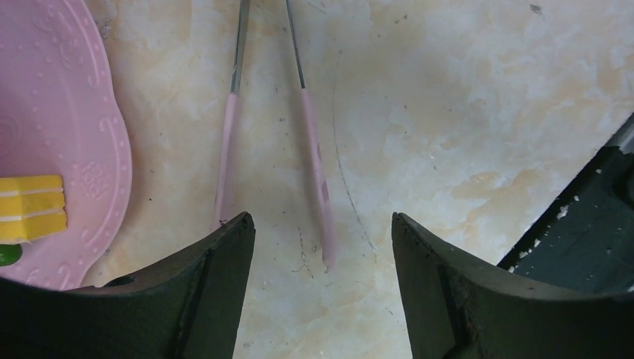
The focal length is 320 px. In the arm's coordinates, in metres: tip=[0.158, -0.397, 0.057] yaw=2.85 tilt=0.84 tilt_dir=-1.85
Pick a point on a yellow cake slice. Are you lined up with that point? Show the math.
Yellow cake slice: pixel (31, 194)
Spot straight below the gripper: (322, 210)
Offset right in the image ~ -0.147 m
Offset up in the image ~ 0.011 m
Image right, in the arm's axes = (cos(yaw), sin(yaw)) = (cos(2.85), sin(2.85)) = (-0.958, 0.287)
Image up, in the arm's axes = (-sin(yaw), cos(yaw)) = (-0.287, -0.958)
Move = offset right * image right + offset up * image up = -0.147 * (-0.958, 0.287) + 0.011 * (-0.287, -0.958) = (0.138, -0.053) m
Goal = tip + move = (0.158, -0.397) + (0.138, -0.053) = (0.296, -0.450) m
Length of the move = sqrt(0.138**2 + (-0.053)**2) = 0.148 m
Lined up (within 0.02 m)? 0.148 >= 0.02, so no
